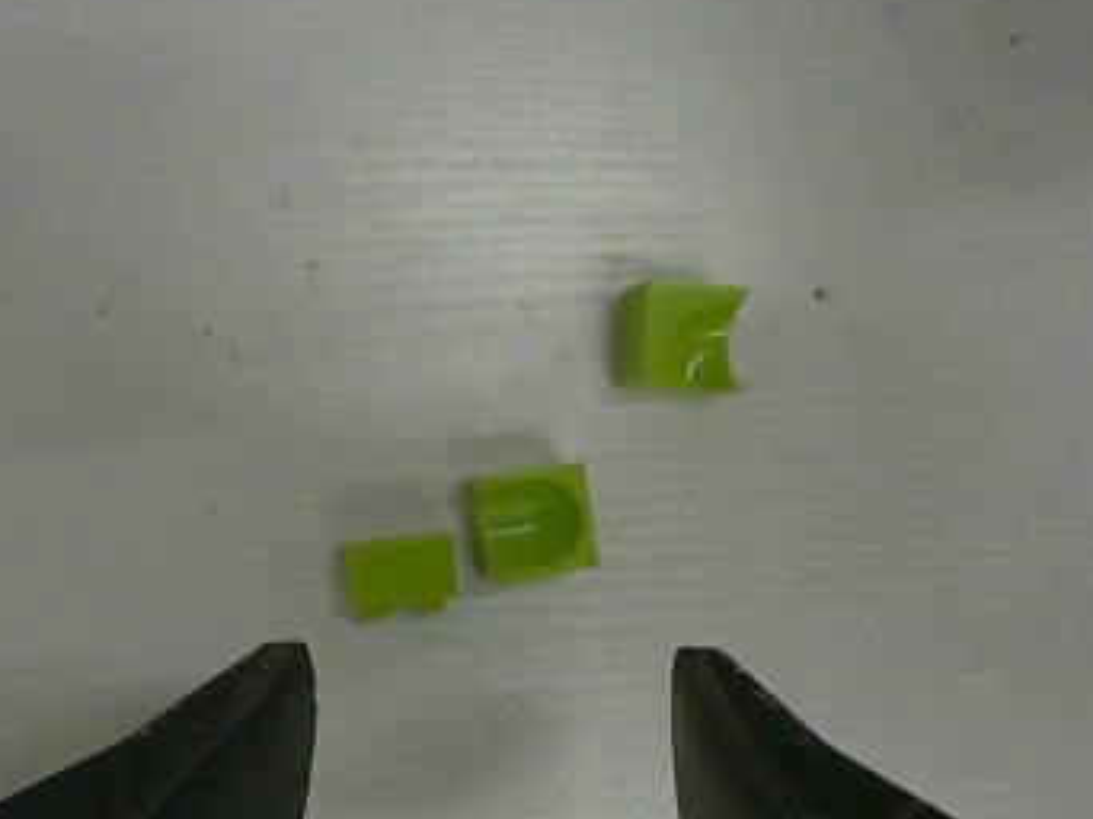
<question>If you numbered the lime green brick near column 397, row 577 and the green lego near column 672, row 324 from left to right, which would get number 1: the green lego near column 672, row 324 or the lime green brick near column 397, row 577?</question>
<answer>the lime green brick</answer>
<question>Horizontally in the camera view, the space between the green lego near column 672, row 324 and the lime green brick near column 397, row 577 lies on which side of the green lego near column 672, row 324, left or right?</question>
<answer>left</answer>
